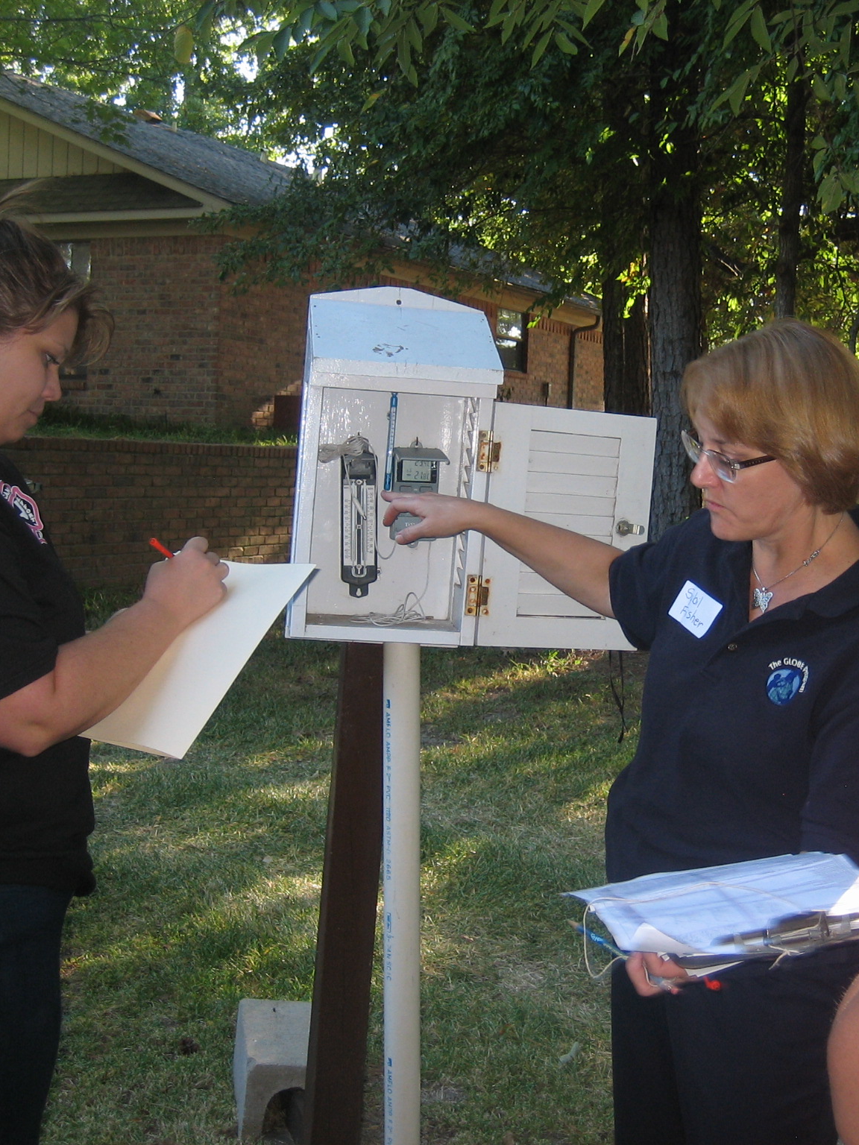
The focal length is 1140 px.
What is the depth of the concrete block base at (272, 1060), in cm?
281.8
